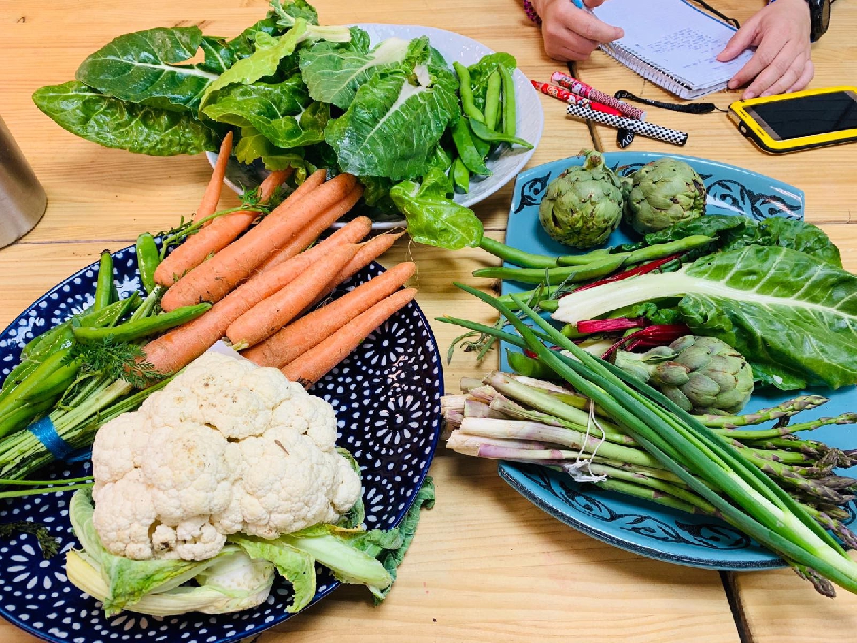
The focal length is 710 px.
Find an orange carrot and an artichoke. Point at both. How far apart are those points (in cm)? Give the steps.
Orange carrot: at (254, 248), depth ≈ 60.3 cm
Artichoke: at (694, 375), depth ≈ 49.7 cm
Difference in the image plane ≈ 35.0 cm
Depth difference = 60.3 − 49.7 = 10.6 cm
Distance = √(difference in the image plane² + depth difference²) = √(35.0² + 10.6²) = 36.6 cm
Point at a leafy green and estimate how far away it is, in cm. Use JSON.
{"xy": [124, 122], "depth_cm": 68.2}
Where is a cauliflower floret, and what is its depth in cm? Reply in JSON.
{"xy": [218, 463], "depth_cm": 43.0}
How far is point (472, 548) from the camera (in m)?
0.500
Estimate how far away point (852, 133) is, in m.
0.774
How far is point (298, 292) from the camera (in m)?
0.585
